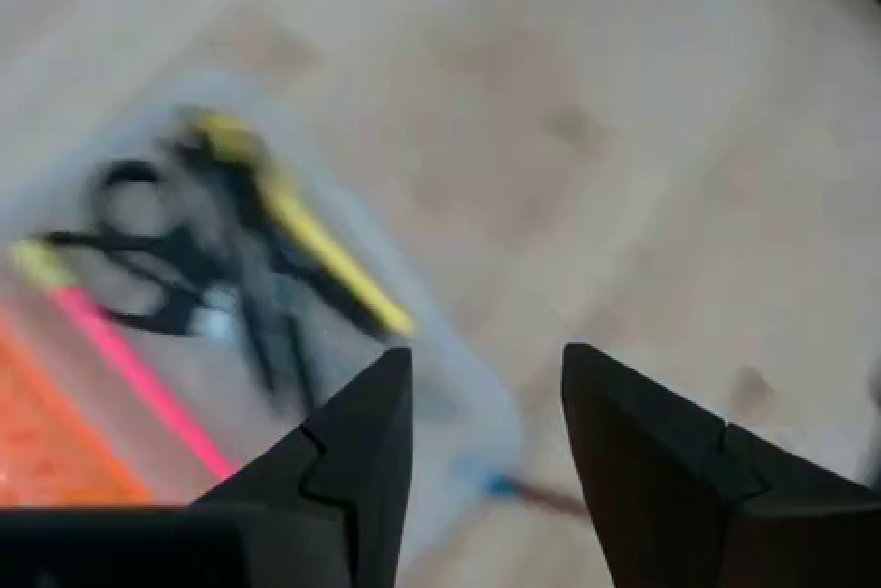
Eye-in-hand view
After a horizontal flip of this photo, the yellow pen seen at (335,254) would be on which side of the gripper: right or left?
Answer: Right
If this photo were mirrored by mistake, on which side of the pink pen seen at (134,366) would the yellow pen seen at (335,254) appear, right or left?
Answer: Left
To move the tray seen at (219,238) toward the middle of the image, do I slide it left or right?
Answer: Right
